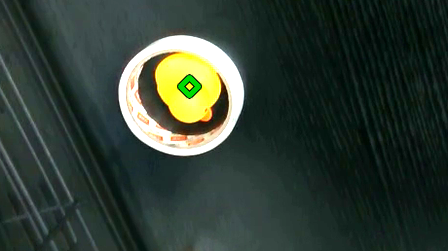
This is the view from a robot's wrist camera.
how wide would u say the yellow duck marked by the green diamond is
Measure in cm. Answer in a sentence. A gripper closing on the yellow duck marked by the green diamond needs an opening of about 5.1 cm.
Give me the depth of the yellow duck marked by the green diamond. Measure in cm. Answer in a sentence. From where the picture was taken, the yellow duck marked by the green diamond is about 43.6 cm away.
